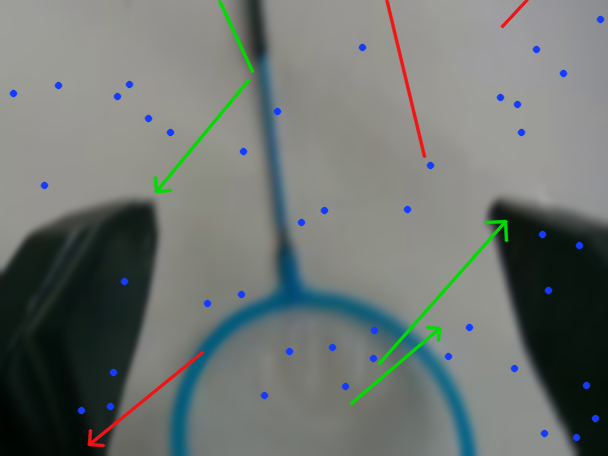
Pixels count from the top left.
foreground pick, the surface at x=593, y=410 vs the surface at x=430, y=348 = surface at x=593, y=410
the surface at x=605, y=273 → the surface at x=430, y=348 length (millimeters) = 64
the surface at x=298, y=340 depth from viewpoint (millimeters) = 127
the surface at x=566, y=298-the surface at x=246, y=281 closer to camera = surface at x=566, y=298
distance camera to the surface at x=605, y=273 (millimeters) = 66
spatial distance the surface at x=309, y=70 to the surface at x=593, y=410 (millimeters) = 122
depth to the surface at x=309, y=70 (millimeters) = 157
